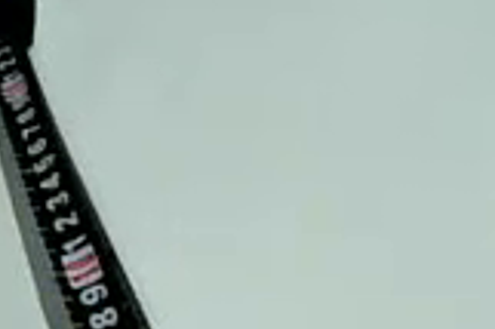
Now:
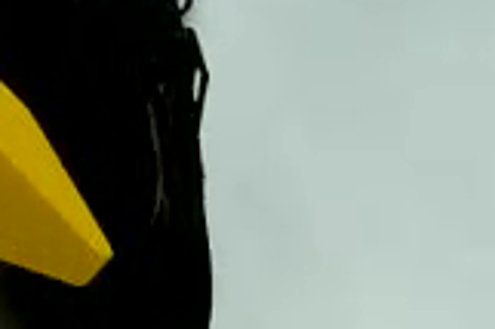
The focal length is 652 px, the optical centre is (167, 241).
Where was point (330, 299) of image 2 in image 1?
[108, 14]
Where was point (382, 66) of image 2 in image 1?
out of view
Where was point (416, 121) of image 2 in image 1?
out of view
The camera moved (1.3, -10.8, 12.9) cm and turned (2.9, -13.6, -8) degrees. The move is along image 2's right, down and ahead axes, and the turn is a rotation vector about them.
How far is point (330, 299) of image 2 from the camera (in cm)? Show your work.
Same point in image 1: (108, 14)
Lens distortion: too large to triangulate
Estimated depth: about 17.3 cm
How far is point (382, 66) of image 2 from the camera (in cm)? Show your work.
Same point in image 1: out of view, so can't triangulate
Estimated depth: about 24.5 cm
